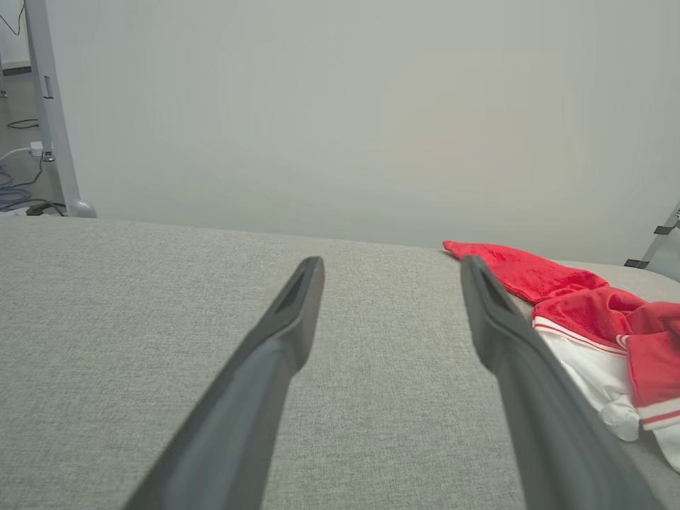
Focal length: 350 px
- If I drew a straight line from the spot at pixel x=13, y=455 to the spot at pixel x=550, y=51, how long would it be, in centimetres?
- 73.7 cm
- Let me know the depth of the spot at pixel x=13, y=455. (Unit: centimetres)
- 19.0 cm
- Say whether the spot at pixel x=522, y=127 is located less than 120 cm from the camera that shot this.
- yes
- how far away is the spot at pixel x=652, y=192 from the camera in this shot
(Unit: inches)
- 24.8 in
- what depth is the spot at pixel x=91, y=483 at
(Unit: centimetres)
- 18.5 cm
